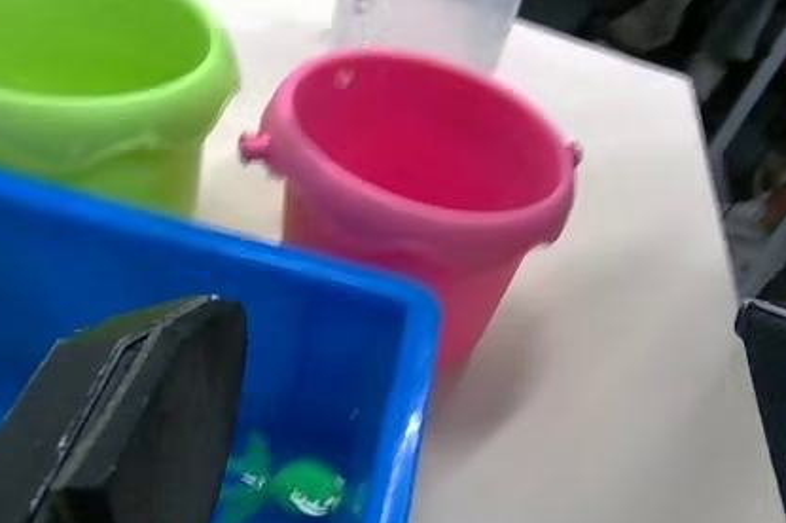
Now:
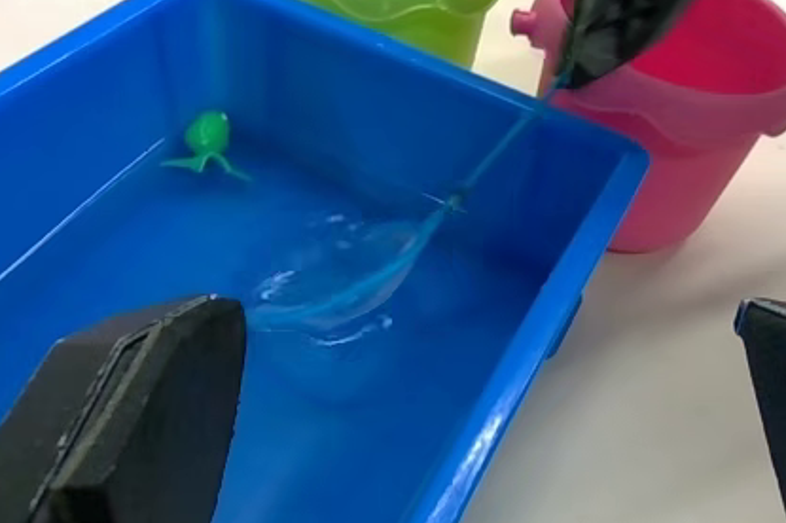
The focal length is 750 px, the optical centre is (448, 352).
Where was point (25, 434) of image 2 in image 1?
on the gripper
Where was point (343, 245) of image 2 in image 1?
hidden
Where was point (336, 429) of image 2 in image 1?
out of view
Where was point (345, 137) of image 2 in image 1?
[53, 314]
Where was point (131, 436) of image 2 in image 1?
on the gripper
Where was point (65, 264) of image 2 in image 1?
out of view
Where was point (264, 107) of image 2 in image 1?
out of view
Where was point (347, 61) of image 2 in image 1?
[37, 226]
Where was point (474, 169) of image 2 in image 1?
hidden
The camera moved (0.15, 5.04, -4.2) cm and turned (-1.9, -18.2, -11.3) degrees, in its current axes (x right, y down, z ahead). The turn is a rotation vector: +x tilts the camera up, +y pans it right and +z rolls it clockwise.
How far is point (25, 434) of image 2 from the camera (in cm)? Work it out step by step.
In image 1: it moves with the camera, so can't triangulate
Depth by eye: about 6.0 cm
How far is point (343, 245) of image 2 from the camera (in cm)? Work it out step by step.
In image 1: hidden, so can't triangulate
Depth by eye: about 30.5 cm
